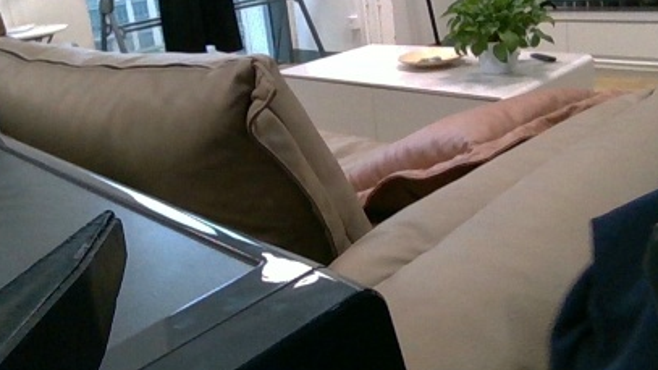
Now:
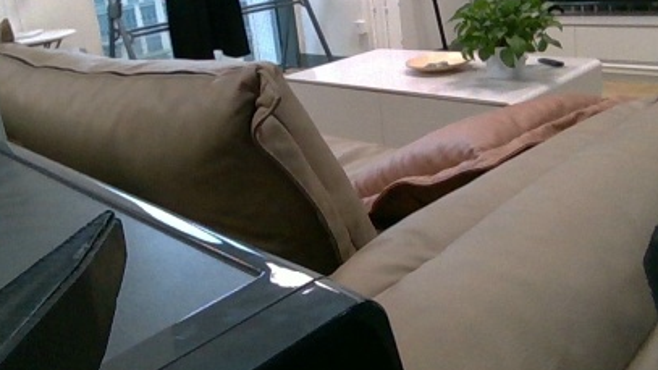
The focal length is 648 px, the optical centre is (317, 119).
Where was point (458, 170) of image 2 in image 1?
[452, 164]
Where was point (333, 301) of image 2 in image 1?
[333, 290]
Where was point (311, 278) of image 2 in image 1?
[310, 268]
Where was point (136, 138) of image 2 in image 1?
[131, 131]
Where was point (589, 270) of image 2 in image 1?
[584, 261]
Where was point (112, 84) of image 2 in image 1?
[106, 78]
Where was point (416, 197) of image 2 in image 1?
[410, 191]
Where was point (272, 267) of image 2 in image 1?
[269, 257]
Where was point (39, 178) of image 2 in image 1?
[34, 171]
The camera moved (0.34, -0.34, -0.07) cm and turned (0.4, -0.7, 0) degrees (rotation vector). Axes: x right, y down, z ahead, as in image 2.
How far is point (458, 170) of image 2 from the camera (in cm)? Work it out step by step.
Match in image 1: (452, 164)
Lens distortion: small
With the camera's turn undone = (452, 164) rotated by (-0.4, 0.7, 0) degrees = (460, 169)
Shift in x = 460 − 458 = 2 px, too small to triangulate
Depth by eye ≈ 99.7 cm
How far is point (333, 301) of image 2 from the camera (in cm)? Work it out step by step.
Match in image 1: (333, 290)
Lens distortion: small
With the camera's turn undone = (333, 290) rotated by (-0.4, 0.7, 0) degrees = (341, 295)
Shift in x = 341 − 333 = 8 px, too small to triangulate
Depth by eye ≈ 28.5 cm
